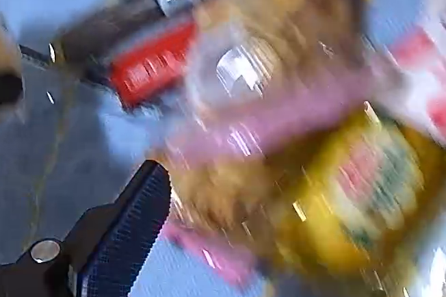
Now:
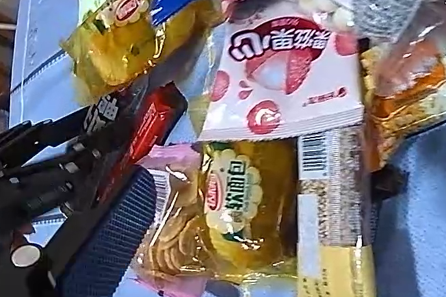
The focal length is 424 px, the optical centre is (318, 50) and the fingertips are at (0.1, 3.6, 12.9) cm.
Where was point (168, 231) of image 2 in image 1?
[248, 178]
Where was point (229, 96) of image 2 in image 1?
[425, 67]
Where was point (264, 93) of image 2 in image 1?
out of view
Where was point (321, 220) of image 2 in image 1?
out of view
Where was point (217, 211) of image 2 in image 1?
[349, 194]
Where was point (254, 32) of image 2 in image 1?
out of view
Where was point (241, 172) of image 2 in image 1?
[400, 164]
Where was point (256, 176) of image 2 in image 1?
[416, 178]
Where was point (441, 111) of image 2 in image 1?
out of view
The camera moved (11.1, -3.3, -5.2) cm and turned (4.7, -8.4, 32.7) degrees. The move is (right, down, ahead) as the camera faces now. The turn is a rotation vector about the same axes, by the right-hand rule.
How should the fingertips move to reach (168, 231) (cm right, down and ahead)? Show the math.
In image 1: (248, 178)
Lens distortion: too large to triangulate
Depth ~ 21.6 cm
Right of the camera ~ -8.6 cm
Down from the camera ~ 10.4 cm
Offset = (right, down, depth) - fingertips = (-8.6, 10.4, 21.6) - (0.1, 3.6, 12.9) = (-8.7, 6.8, 8.7) cm
Is that point where the fingertips would close? no
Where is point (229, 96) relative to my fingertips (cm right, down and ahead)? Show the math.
In image 1: (425, 67)
Lens distortion: small
Corrected for the turn = (425, 67) rotated by (-4.7, 8.4, -32.7) degrees = (492, 20)
Disparity in x = 492 - 229 = 263 px
Pixels from centre = 492 - 318 = 174 px
Depth = (focal length * move right - pixels from centre * move ahead) / disparity = (424 * 11.1 - 174 * (-5.2)) / 263 = (4706.4 - (-904.8)) / 263 = 5611.2 / 263 = 21.3 cm
Right of the camera = (x - centre x) * depth / focal length = (229 - 318) * 21.3 / 424 = -4.5 cm
Down from the camera = (y - centre y) * depth / focal length = (96 - 50) * 21.3 / 424 = 2.3 cm
Offset = (right, down, depth) - fingertips = (-4.5, 2.3, 21.3) - (0.1, 3.6, 12.9) = (-4.6, -1.3, 8.4) cm
Is that point where the fingertips would close? no
